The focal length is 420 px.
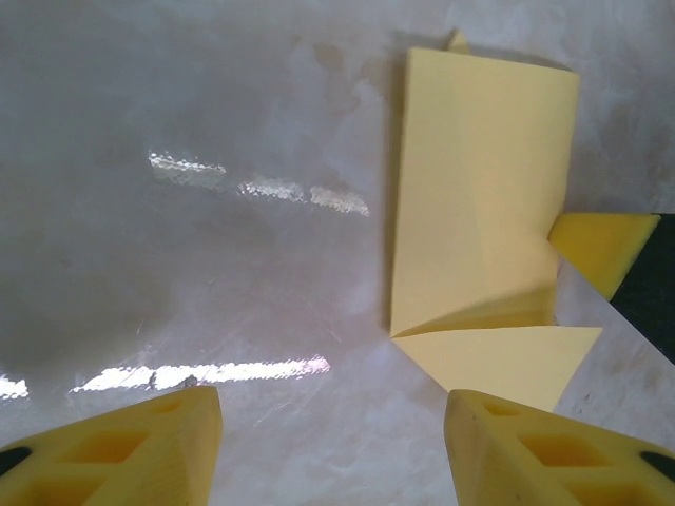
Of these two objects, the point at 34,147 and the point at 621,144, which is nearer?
the point at 34,147

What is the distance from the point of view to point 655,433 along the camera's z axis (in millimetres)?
327

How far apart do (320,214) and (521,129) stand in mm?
92

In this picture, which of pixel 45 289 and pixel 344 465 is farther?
pixel 344 465

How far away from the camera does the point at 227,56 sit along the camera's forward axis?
0.105 metres

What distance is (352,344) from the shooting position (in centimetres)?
14.9

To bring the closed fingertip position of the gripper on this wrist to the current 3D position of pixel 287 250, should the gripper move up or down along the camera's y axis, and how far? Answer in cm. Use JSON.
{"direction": "up", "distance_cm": 3.6}

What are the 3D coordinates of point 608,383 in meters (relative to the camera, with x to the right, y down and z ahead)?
(0.176, 0.080, 0.260)

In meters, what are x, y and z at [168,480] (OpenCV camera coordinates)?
(-0.026, 0.036, 0.066)

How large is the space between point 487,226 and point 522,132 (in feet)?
0.128

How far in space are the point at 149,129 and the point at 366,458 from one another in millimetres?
143

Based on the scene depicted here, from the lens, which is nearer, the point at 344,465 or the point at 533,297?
the point at 344,465

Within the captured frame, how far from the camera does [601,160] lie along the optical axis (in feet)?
0.649

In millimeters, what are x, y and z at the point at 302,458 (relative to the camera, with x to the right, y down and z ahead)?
(-10, 74, 151)

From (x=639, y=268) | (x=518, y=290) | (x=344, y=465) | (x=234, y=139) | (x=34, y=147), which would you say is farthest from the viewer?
(x=518, y=290)

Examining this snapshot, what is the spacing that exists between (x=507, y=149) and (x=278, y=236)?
0.098 m

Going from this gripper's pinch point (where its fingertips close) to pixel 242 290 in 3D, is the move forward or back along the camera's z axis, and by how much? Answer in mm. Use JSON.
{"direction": "forward", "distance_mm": 29}

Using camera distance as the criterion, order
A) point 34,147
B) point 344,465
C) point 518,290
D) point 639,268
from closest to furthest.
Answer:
point 34,147 → point 639,268 → point 344,465 → point 518,290

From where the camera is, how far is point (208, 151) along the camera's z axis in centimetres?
10.9

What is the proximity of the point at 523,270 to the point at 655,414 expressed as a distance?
24.1cm

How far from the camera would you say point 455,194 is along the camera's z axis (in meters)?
0.153

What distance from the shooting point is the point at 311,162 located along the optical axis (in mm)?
124

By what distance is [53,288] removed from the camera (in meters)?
0.099

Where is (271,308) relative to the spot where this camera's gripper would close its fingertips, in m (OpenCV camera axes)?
(-0.019, -0.018, 0.035)

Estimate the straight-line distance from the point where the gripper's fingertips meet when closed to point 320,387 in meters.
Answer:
0.054

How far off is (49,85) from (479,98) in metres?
0.129

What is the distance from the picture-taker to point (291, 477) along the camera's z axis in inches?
5.94
